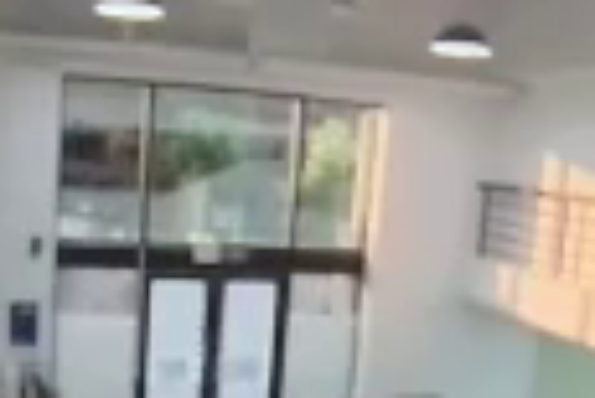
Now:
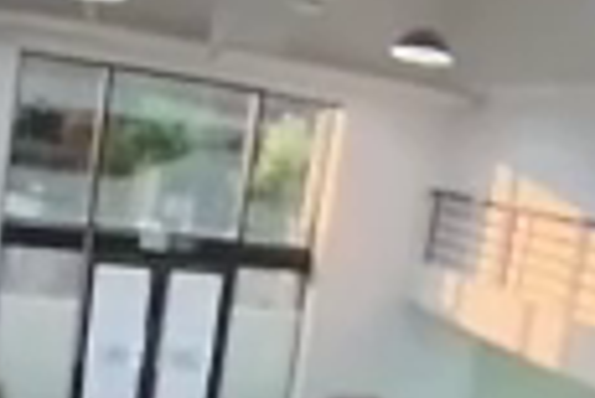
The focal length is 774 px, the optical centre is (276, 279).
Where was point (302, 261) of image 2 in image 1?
[355, 263]
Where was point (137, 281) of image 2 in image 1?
[192, 294]
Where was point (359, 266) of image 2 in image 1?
[412, 265]
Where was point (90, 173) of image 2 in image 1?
[139, 190]
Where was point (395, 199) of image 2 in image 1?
[444, 195]
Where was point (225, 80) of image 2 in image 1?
[266, 88]
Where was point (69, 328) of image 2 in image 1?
[129, 345]
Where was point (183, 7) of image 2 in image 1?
[220, 20]
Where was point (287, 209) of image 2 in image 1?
[336, 212]
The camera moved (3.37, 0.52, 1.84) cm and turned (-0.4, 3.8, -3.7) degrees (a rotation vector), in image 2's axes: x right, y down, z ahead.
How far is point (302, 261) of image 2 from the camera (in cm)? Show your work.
In image 1: (355, 263)
Lens distortion: small
With the camera's turn undone = (355, 263) rotated by (0.4, -3.8, 3.7) degrees = (304, 261)
Parallax in x = 304 - 302 = 2 px, too small to triangulate
Depth ~ 872.3 cm
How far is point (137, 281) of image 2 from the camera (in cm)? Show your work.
In image 1: (192, 294)
Lens distortion: small
With the camera's turn undone = (192, 294) rotated by (0.4, -3.8, 3.7) degrees = (139, 282)
Parallax in x = 139 - 137 = 2 px, too small to triangulate
Depth ~ 804.6 cm
